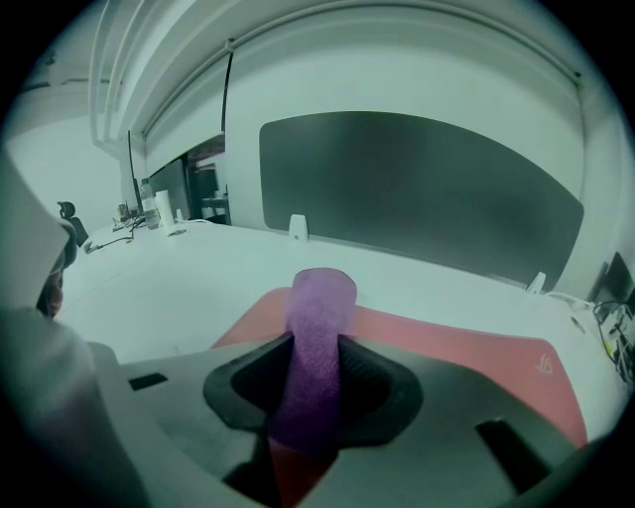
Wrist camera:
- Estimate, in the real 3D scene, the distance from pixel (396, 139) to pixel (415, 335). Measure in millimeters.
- In the real scene, pixel (396, 139) and pixel (415, 335) are separated by 273 mm, point to point.
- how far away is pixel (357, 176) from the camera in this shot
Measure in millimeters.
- Pixel (357, 176) sits 233 mm from the camera.
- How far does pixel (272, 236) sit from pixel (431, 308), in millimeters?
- As the crow flies, pixel (431, 308) to pixel (272, 236) is 343 mm.
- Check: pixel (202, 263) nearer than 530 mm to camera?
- Yes
